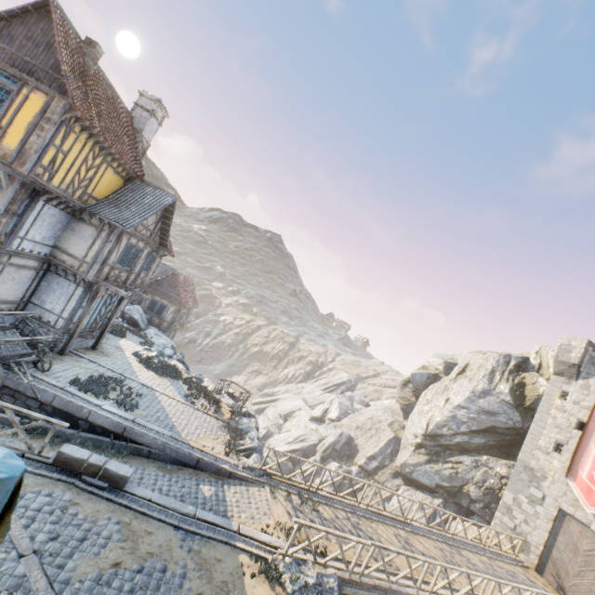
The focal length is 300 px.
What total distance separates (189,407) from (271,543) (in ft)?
28.4

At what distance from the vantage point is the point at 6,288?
513 inches

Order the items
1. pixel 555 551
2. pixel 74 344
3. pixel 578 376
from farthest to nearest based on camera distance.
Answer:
pixel 578 376
pixel 555 551
pixel 74 344

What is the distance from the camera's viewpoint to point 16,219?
39.5ft

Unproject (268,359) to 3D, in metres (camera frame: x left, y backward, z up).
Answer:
(6.00, -60.97, -12.67)

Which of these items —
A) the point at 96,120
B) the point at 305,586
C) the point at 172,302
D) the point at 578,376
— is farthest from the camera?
the point at 172,302

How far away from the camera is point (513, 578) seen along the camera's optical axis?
15367mm

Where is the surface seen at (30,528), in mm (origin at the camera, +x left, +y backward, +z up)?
(5819, -6477, -5029)

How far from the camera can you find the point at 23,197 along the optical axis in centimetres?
1184

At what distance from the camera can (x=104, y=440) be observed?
1164cm

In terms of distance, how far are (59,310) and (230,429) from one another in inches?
414

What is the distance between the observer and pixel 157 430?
1229 centimetres

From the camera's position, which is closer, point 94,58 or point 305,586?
point 305,586

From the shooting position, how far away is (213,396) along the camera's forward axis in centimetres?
1759

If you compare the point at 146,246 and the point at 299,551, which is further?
the point at 146,246

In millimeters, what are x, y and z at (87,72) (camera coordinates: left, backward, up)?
(8754, -12422, 9375)

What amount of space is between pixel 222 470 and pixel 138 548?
202 inches

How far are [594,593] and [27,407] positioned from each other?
28339 mm

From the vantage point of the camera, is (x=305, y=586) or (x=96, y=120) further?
(x=96, y=120)

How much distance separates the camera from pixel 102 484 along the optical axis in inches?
328

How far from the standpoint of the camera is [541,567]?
1748 cm

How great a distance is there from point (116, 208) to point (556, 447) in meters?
30.3

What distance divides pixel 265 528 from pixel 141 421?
643 centimetres
